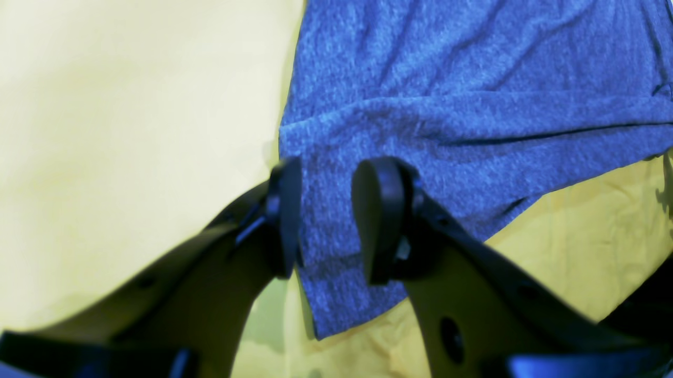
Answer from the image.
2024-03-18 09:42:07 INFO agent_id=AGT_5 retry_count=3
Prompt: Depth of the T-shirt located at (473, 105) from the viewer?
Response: approx. 25.3 cm

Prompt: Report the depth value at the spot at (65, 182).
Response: approx. 14.1 cm

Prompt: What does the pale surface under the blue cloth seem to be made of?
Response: Light wood, or something wood-like

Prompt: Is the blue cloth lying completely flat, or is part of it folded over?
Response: Part of it is folded over.

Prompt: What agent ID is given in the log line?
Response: The agent ID is AGT_5.

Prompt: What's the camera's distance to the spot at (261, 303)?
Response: approx. 17.8 cm

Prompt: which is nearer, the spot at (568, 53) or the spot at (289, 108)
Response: the spot at (289, 108)

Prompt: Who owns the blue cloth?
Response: Can't tell from the photo.

